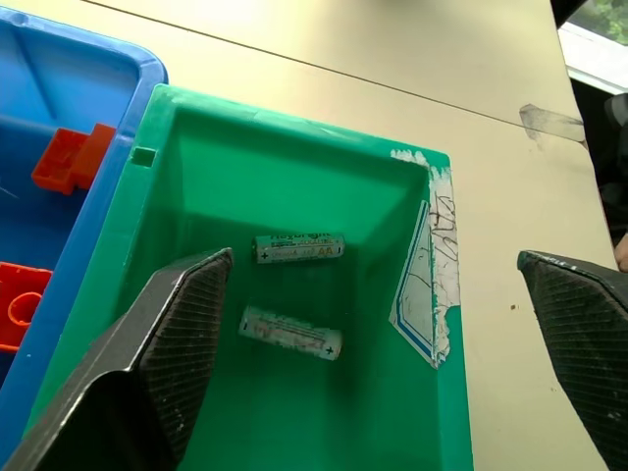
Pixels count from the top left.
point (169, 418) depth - 63 mm.
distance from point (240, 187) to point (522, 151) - 249 mm.
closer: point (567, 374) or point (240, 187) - Point (567, 374).
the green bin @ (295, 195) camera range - 182 mm.
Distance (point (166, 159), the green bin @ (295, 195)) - 62 mm.
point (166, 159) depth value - 140 mm.
